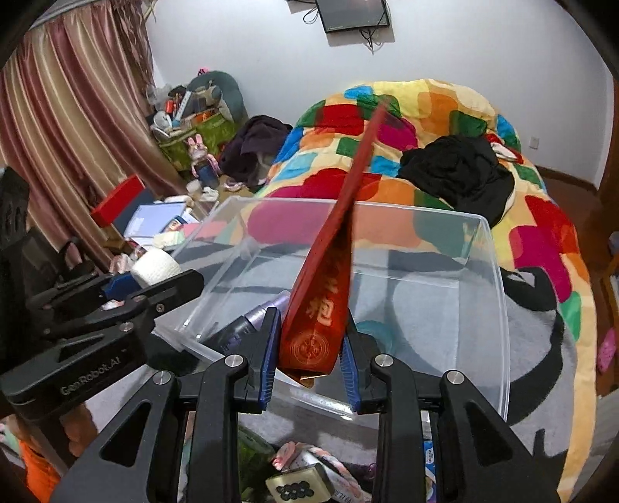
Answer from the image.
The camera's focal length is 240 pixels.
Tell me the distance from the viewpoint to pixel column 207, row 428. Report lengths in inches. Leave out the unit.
1.8
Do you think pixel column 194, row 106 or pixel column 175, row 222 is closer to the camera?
pixel column 175, row 222
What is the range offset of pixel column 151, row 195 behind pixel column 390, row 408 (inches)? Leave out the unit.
36.8
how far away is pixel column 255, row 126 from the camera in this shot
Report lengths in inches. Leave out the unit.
35.5
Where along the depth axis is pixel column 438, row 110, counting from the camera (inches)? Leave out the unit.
21.9
